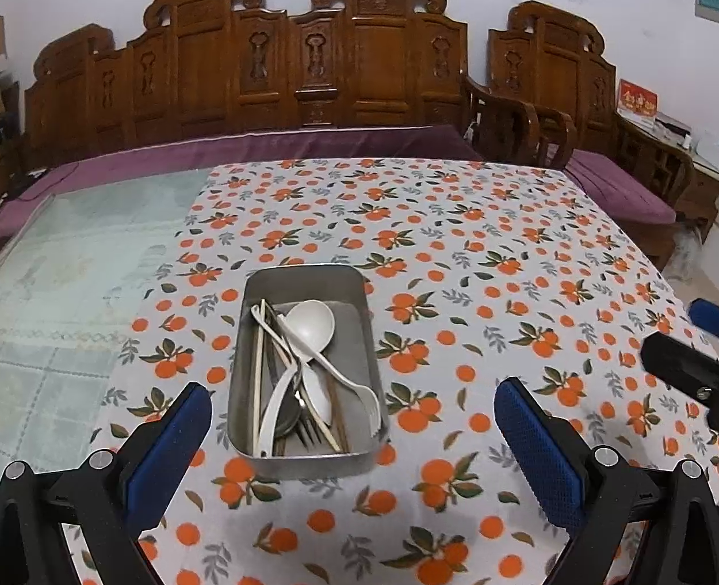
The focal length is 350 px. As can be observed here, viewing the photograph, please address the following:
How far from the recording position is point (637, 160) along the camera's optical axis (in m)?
1.118

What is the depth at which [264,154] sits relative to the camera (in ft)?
3.425

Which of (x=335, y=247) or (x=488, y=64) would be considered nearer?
(x=335, y=247)

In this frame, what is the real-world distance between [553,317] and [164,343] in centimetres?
46.8

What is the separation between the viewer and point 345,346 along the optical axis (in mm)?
365

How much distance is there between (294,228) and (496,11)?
1.359 meters

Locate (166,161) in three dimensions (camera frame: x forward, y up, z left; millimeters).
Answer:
(1035, 451, 668)

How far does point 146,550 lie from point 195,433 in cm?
22.6

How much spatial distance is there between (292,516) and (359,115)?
131.4cm

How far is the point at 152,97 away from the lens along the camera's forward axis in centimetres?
110.6

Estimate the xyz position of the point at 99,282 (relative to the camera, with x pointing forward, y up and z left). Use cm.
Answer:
(43.2, 1.3, 39.5)

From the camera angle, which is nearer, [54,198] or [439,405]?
[439,405]

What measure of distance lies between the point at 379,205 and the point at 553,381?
0.386 m

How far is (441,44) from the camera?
43.66 inches

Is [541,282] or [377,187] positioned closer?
[541,282]

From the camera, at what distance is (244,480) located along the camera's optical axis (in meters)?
0.256

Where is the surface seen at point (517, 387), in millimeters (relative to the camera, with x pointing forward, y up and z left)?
(102, -30, -51)

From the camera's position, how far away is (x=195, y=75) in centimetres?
109.5

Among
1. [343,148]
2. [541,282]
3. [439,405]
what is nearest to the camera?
[439,405]

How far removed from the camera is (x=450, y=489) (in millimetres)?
256

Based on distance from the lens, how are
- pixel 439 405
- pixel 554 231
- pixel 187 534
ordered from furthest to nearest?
1. pixel 554 231
2. pixel 439 405
3. pixel 187 534

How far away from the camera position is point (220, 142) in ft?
3.722

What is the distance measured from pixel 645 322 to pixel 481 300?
27.4 centimetres
